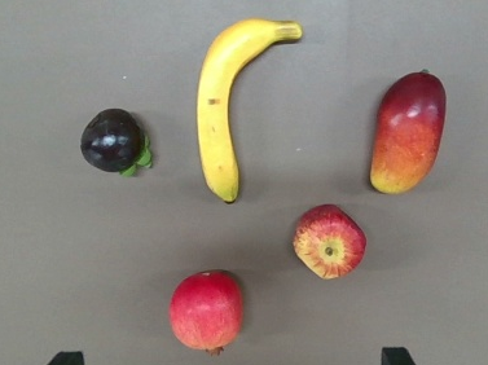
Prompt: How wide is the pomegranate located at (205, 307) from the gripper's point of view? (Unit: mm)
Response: About 73 mm

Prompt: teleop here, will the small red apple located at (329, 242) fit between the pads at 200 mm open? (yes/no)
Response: Yes

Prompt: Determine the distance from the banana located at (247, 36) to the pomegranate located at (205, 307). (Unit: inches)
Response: About 10.4 in

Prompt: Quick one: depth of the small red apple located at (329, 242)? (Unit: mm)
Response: About 479 mm

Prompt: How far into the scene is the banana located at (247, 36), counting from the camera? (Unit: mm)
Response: About 470 mm

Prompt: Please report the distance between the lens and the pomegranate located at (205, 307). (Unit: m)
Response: About 0.493 m

